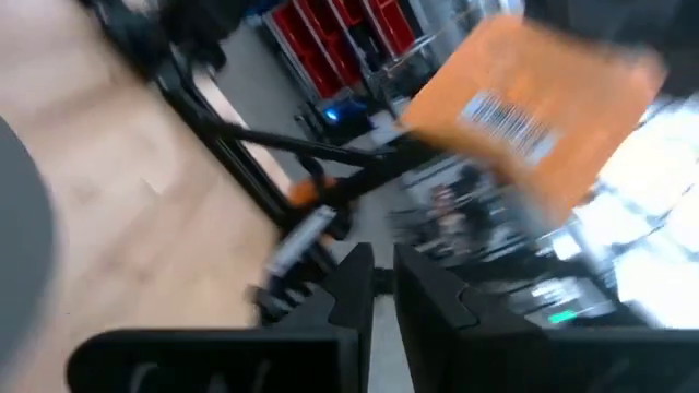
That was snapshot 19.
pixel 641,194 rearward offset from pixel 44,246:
301 cm
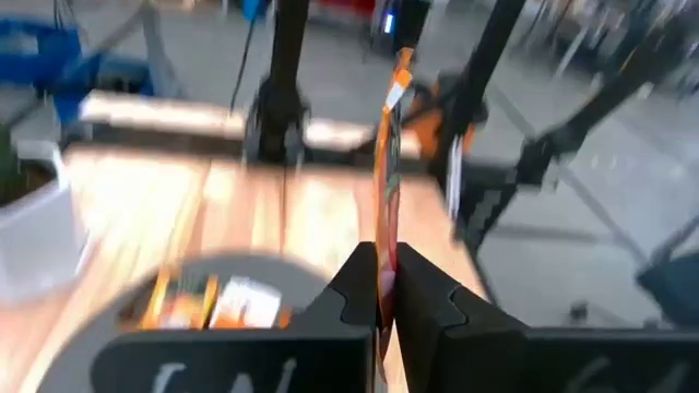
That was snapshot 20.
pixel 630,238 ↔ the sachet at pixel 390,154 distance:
284 cm
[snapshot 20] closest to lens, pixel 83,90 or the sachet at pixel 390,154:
The sachet at pixel 390,154
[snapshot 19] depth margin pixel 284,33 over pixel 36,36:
364 cm
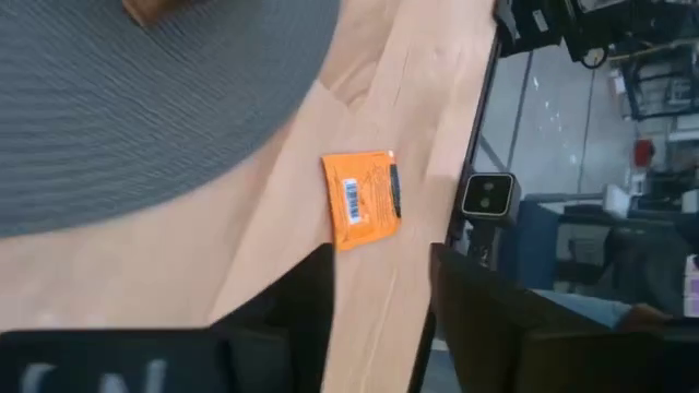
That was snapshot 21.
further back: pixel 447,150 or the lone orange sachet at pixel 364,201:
Pixel 447,150
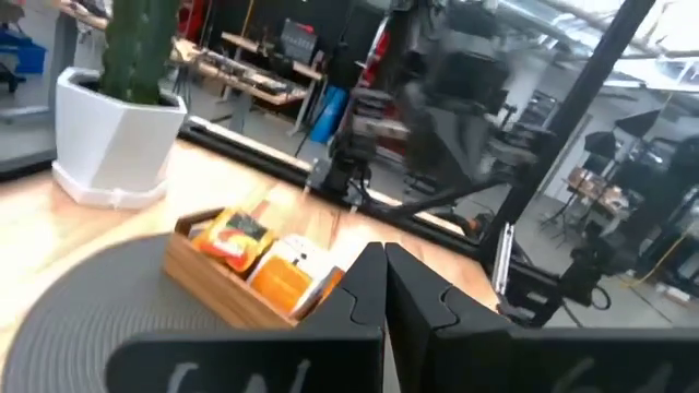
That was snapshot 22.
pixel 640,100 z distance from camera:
451 cm
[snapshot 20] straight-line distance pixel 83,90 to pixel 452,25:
419 cm
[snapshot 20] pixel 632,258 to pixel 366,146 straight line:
220 cm
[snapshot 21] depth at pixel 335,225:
24 cm
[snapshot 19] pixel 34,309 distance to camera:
27 cm
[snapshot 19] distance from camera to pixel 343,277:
8 cm
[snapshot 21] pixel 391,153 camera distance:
28 cm
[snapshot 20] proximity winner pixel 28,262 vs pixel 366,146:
Pixel 28,262
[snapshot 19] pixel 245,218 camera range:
59 cm
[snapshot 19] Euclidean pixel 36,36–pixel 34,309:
32 cm
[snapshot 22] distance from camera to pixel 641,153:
449 cm
